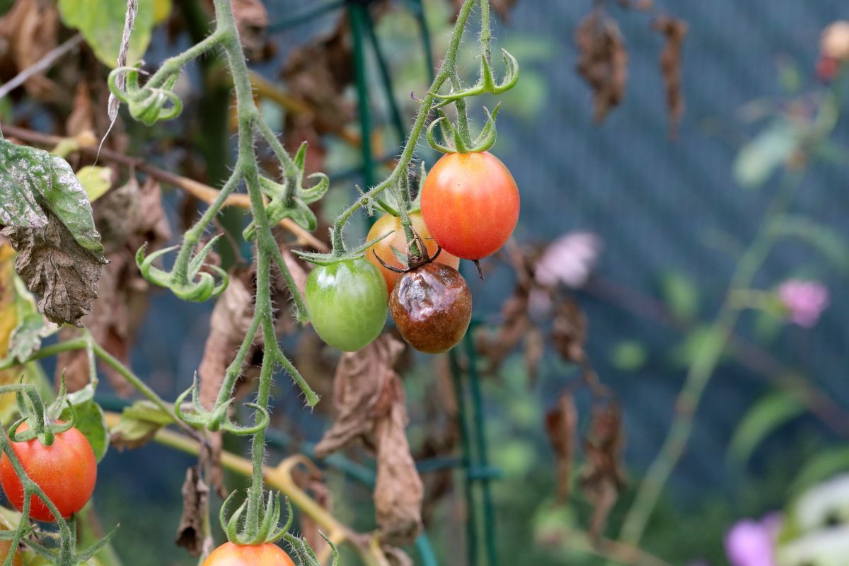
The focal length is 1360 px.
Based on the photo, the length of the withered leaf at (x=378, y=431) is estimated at 7.5 centimeters.
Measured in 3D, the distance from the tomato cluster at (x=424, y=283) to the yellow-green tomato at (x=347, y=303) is 2.4 centimeters.
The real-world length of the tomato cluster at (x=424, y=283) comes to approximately 7.1 centimeters.
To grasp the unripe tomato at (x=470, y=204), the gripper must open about 2.8 centimeters.
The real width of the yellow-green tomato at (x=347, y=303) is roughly 2.3 centimeters.
